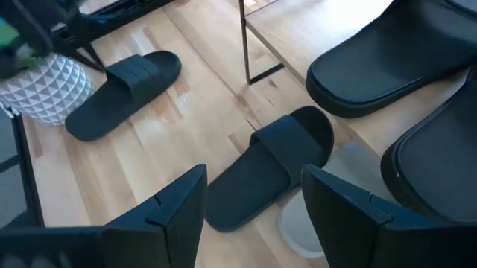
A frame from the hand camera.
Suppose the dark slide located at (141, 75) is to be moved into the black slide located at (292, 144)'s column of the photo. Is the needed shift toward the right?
Yes
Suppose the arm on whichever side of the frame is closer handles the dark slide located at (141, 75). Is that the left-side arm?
Yes
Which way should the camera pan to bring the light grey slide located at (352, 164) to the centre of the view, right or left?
Right
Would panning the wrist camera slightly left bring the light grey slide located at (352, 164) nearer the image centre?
No
